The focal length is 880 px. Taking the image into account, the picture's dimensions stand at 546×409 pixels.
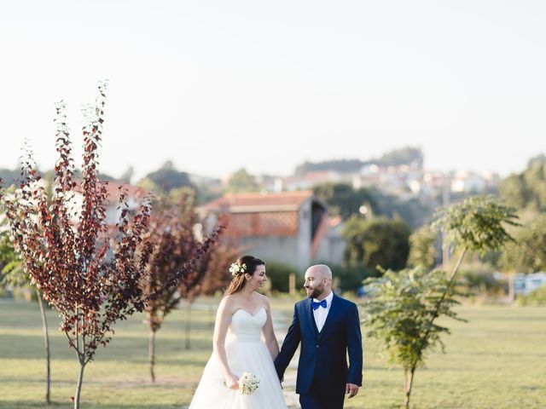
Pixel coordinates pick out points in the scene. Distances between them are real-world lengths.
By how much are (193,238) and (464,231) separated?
806 cm

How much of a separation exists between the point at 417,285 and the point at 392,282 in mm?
419

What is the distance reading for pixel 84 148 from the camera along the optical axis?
10.9m

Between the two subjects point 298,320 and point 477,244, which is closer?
point 298,320

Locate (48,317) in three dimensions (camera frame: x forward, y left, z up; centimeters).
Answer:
(4006, 1024, -515)

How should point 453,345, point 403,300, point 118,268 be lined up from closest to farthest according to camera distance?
point 118,268
point 403,300
point 453,345

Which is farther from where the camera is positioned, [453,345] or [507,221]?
[453,345]

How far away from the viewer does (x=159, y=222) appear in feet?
57.5

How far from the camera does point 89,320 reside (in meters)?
10.9

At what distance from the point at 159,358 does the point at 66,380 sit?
4715mm

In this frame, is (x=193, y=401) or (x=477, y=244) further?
(x=477, y=244)

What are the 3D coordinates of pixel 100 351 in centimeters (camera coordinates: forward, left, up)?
(2489, 489, -416)

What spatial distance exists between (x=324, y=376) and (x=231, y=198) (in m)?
65.4

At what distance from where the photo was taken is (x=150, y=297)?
38.6 feet

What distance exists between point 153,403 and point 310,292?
7460 millimetres

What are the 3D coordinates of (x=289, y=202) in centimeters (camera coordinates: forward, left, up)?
(6931, -131, 17)

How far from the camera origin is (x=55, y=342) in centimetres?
2753

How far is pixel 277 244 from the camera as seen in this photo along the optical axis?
68.5 meters

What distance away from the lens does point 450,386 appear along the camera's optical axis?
1706cm

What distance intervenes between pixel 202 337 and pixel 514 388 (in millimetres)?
14124

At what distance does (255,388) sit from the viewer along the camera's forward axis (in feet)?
27.1

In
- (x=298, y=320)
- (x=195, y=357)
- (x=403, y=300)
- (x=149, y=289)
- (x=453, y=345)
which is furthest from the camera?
(x=453, y=345)

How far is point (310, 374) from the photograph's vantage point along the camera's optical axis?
8.05 m
